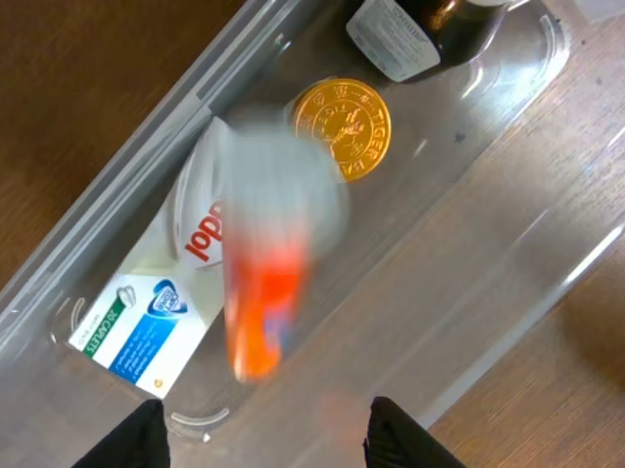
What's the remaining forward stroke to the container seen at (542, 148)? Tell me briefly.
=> 17.6 centimeters in the pointing direction.
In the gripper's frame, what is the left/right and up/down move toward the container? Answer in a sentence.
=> Go 14.5 centimeters to the right and 1.7 centimeters up.
